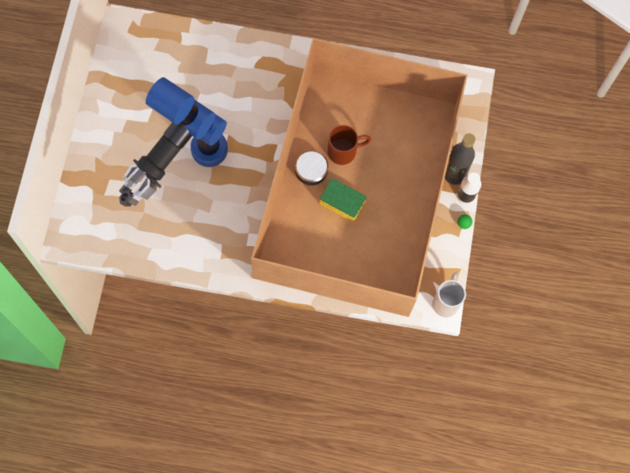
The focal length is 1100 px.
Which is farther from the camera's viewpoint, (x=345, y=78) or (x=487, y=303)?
(x=487, y=303)

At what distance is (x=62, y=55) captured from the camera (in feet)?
8.725

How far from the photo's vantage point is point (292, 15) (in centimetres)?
388.5

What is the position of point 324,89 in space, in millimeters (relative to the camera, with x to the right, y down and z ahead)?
(24, -389, 2915)

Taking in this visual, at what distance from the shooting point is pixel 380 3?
391.0cm

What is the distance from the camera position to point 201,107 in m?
2.469

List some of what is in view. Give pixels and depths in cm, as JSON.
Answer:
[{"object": "ball", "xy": [465, 221], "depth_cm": 277.5}, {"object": "bottle", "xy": [461, 160], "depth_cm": 270.2}]

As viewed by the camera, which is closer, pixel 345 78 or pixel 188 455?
pixel 345 78

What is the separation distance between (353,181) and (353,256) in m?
0.201

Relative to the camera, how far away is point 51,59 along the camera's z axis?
3.806m

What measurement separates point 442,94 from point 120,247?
0.921 m

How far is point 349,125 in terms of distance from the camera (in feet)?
9.464

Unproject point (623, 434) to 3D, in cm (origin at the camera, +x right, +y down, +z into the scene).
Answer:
(96.9, 62.3, 346.3)

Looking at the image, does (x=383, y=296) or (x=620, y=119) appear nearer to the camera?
(x=383, y=296)

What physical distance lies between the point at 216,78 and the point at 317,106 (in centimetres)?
28.0

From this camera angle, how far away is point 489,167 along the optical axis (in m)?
3.729

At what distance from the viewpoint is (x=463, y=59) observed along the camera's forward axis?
3851mm

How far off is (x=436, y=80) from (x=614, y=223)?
1.164 metres
